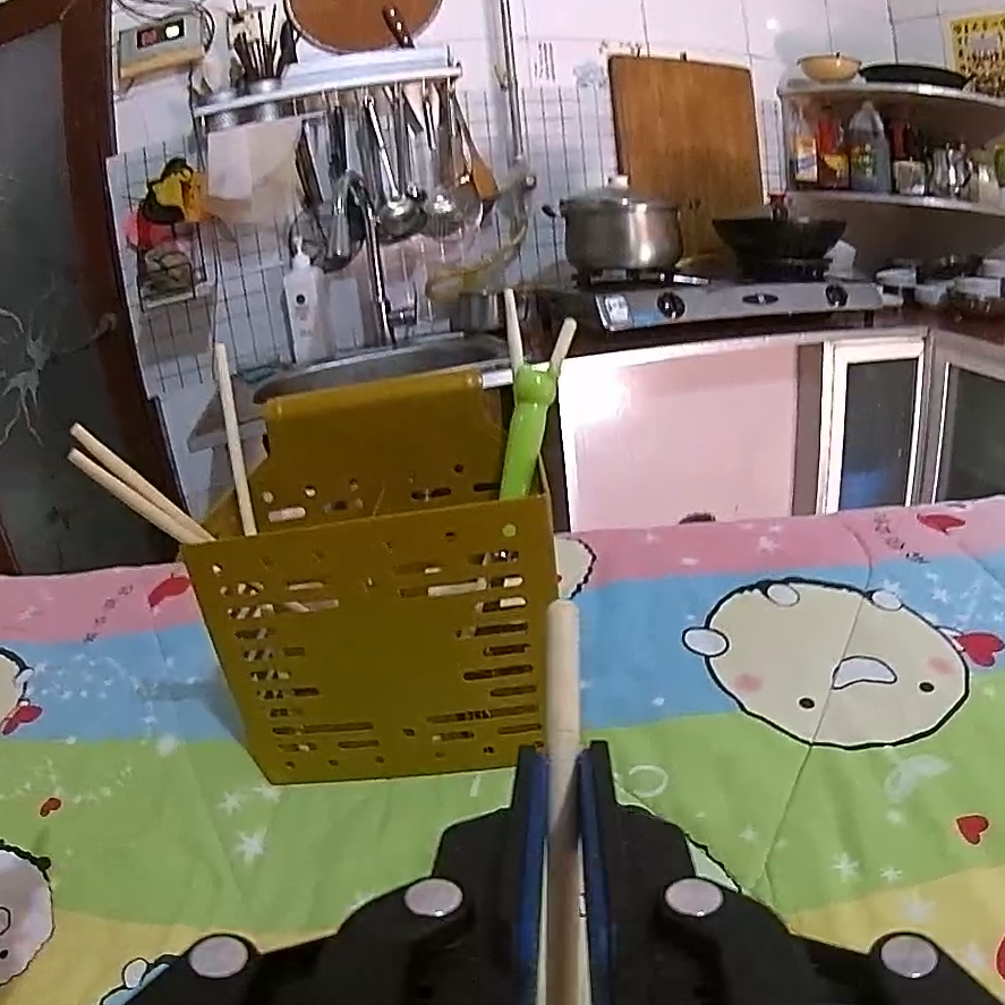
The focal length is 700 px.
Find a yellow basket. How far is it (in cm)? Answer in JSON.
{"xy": [375, 630], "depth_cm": 27.8}
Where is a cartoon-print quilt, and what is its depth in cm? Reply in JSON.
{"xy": [948, 723], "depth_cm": 29.0}
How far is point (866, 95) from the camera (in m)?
1.446
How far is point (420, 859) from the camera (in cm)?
26.4
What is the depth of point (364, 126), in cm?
125.1
